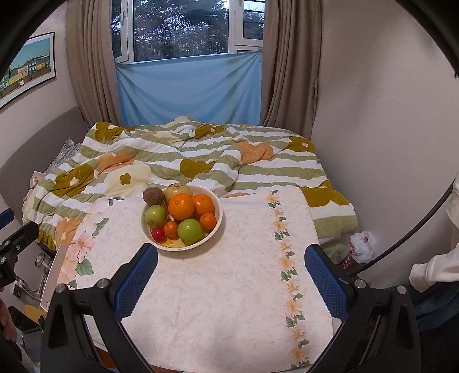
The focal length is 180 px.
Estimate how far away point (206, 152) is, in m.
0.998
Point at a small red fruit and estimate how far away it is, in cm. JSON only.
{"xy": [158, 234], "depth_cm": 35.6}
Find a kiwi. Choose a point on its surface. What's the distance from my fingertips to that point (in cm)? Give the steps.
Where the fingertips would meet: at (231, 244), depth ≈ 12.9 cm
Kiwi: at (153, 195), depth ≈ 37.3 cm
Forward = object depth − fingertip depth = 37.3 − 12.9 = 24.4 cm
Right of the fingertips ≈ -17.3 cm
Down from the fingertips ≈ -3.8 cm
Straight-line distance = √(forward² + right² + down²) = √(24.4² + (-17.3)² + (-3.8)²) = 30.2 cm
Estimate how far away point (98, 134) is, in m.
0.925
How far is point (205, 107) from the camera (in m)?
1.422
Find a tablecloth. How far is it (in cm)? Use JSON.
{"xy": [229, 301], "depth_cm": 28.4}
